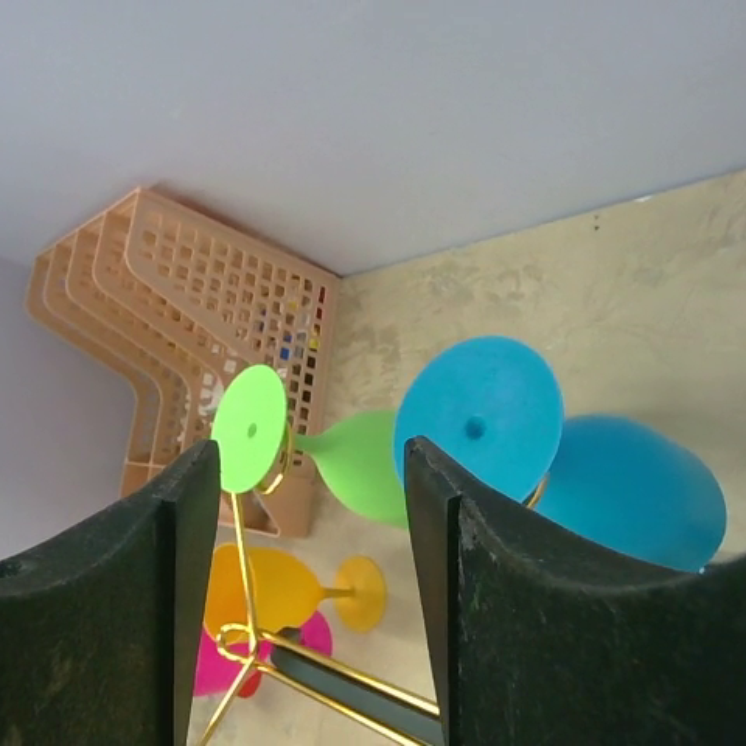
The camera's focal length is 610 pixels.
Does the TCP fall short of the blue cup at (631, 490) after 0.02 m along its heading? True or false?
true
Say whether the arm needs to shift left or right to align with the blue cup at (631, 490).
Looks like right.
